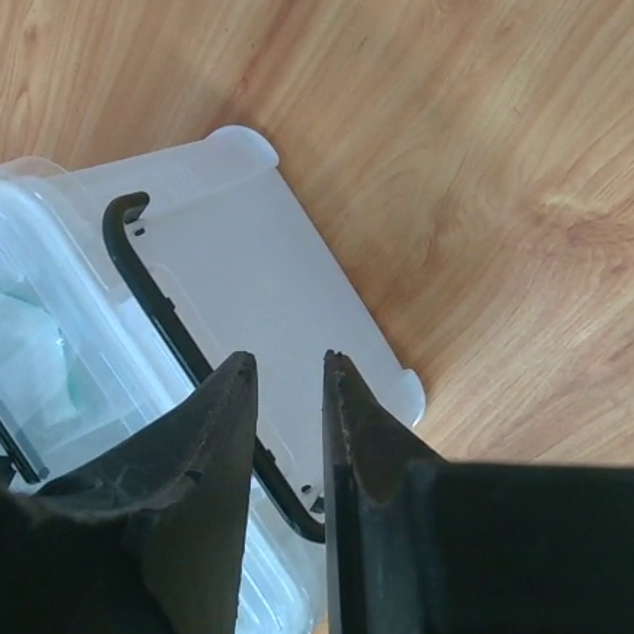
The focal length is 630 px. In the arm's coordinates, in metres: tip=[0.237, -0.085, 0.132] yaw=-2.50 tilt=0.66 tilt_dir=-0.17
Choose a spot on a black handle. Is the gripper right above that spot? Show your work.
Black handle: at (126, 207)
Going straight down, the gripper lands at: (437, 227)
Error right in the picture ~ -0.059 m
Error up in the picture ~ 0.028 m
Picture right, in the arm's axes = (cos(yaw), sin(yaw)) = (cos(-2.50), sin(-2.50)) = (-0.801, -0.598)
Picture up, in the arm's axes = (-sin(yaw), cos(yaw)) = (0.598, -0.801)
Move = error right * picture right + error up * picture up = -0.059 * (-0.801, -0.598) + 0.028 * (0.598, -0.801) = (0.064, 0.013) m
New position = tip + move = (0.237, -0.085) + (0.064, 0.013) = (0.301, -0.072) m
Length of the move = sqrt(0.064**2 + 0.013**2) = 0.065 m
Lined up (within 0.02 m)? 0.065 >= 0.02, so no
